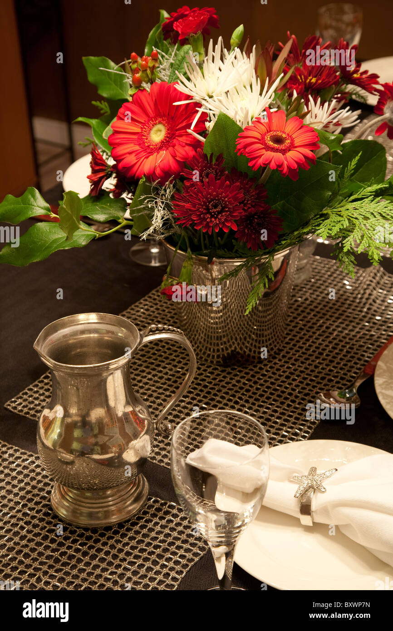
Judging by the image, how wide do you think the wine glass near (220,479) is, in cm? Roughly 7.5 cm.
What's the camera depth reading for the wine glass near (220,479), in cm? About 74.2 cm from the camera.
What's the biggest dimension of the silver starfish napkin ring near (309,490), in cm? Roughly 5.2 cm at its longest.
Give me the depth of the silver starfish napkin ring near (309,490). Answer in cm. Maybe 84.9 cm.
